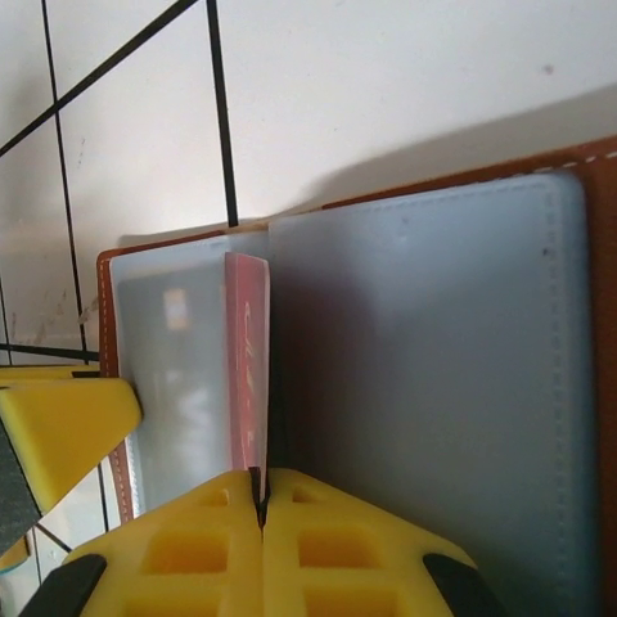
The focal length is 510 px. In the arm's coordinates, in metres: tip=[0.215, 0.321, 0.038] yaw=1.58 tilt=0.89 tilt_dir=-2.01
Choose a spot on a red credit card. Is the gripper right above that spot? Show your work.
Red credit card: at (248, 360)
Spot straight below the gripper: (322, 474)
Offset right in the picture ≈ -0.008 m
Offset up in the picture ≈ 0.025 m
Picture right, in the arm's axes = (cos(yaw), sin(yaw)) = (cos(1.58), sin(1.58)) = (-0.009, 1.000)
Picture up, in the arm's axes = (-sin(yaw), cos(yaw)) = (-1.000, -0.009)
Move = offset right × picture right + offset up × picture up = -0.008 × (-0.009, 1.000) + 0.025 × (-1.000, -0.009) = (-0.025, -0.008) m
Target = tip + move = (0.215, 0.321) + (-0.025, -0.008) = (0.190, 0.313) m
Distance to move = √((-0.025)² + (-0.008)²) = 0.026 m
Lined up (within 0.02 m)? 0.026 ≥ 0.02, so no
